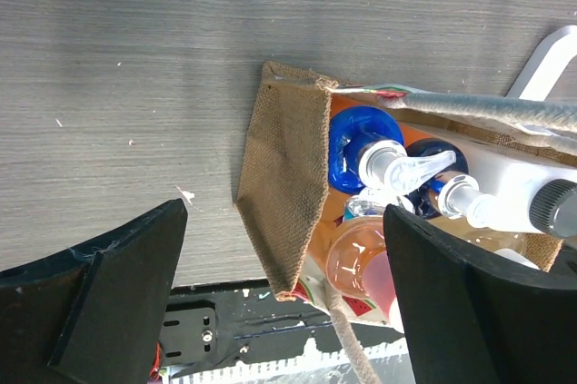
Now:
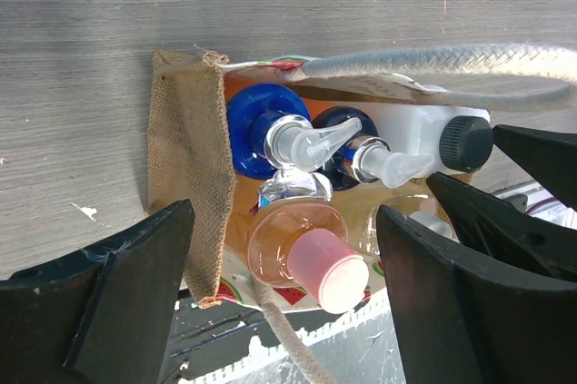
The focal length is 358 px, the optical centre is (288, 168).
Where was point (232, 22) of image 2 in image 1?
[337, 40]
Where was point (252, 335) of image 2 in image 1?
[309, 336]
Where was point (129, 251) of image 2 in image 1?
on the gripper
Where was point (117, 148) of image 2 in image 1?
[220, 144]
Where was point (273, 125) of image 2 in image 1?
[370, 147]
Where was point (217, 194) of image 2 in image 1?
[307, 201]
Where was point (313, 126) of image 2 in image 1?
[408, 153]
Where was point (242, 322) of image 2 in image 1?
[301, 322]
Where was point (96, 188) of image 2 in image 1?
[197, 176]
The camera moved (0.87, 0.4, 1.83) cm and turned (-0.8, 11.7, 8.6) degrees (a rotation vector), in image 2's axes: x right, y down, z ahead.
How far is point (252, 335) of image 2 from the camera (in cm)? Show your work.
Same point in image 1: (309, 336)
Lens distortion: small
Corrected for the turn = (309, 336) rotated by (0.8, -11.7, -8.6) degrees = (260, 331)
Parallax in x = 260 - 252 = 8 px, too small to triangulate
Depth by eye ≈ 40.1 cm
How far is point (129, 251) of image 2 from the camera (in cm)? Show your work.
Same point in image 1: it moves with the camera, so can't triangulate
Depth by eye ≈ 9.0 cm
